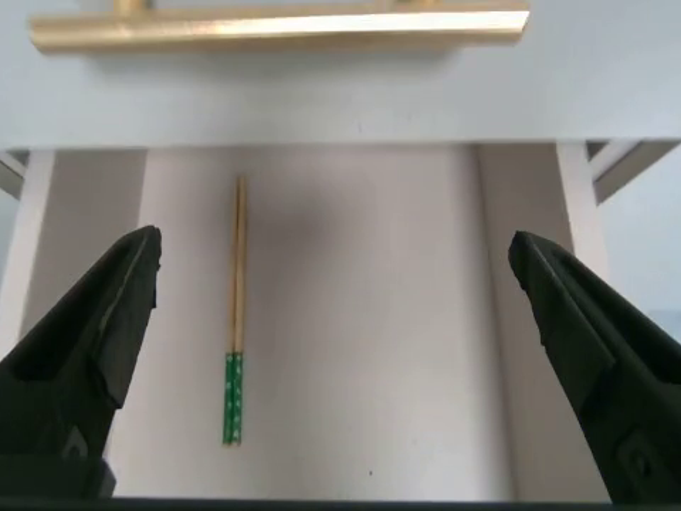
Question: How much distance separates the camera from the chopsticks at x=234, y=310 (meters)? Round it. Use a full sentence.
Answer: From where the picture was taken, the chopsticks at x=234, y=310 is about 0.40 meters away.

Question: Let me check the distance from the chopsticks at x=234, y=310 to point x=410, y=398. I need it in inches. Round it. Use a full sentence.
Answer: The actual distance between the chopsticks at x=234, y=310 and point x=410, y=398 is close to 6 inches.

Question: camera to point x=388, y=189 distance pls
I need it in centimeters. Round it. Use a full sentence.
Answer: In camera coordinates, point x=388, y=189 has a depth of 44 centimeters.

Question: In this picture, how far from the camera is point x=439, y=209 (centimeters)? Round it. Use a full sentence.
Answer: Looking through the camera, point x=439, y=209 is about 43 centimeters away.

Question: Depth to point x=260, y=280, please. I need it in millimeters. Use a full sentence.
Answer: The camera is separated from point x=260, y=280 by 408 millimeters.

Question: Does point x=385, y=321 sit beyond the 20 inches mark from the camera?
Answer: No.

